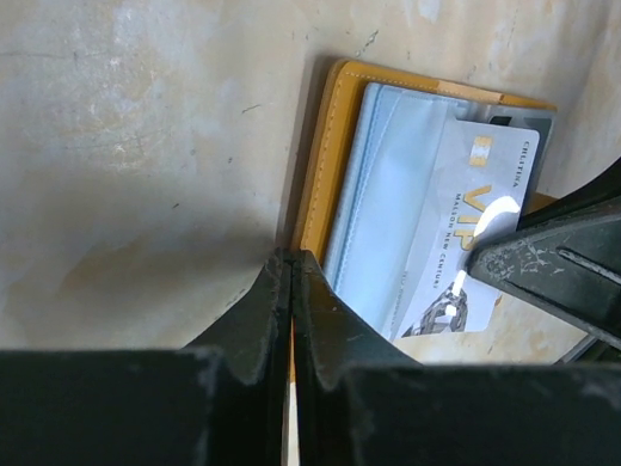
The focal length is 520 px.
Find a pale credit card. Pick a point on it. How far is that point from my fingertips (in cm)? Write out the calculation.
Where the fingertips would meet: at (292, 263), depth ≈ 14.9 cm
Pale credit card: at (486, 154), depth ≈ 18.6 cm
Ahead = object depth - fingertip depth = 18.6 - 14.9 = 3.7 cm
Right of the fingertips ≈ 7.0 cm
Down from the fingertips ≈ -3.4 cm
Straight-line distance = √(ahead² + right² + down²) = √(3.7² + 7.0² + (-3.4)²) = 8.6 cm
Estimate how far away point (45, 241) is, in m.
0.11
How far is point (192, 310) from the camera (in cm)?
13.9
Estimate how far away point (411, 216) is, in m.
0.18
